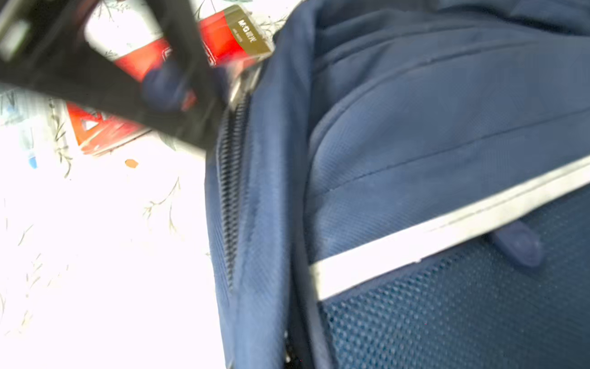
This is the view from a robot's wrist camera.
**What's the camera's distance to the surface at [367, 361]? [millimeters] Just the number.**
78

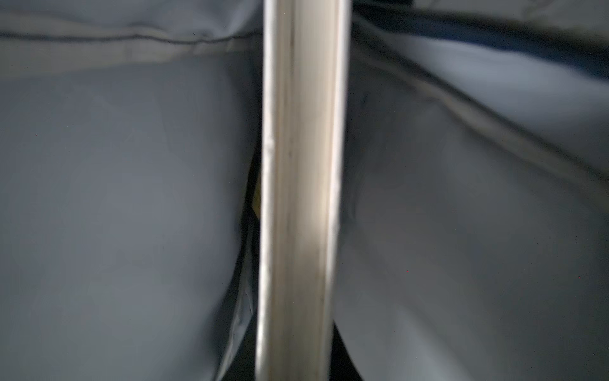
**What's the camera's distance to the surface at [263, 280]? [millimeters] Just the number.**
66

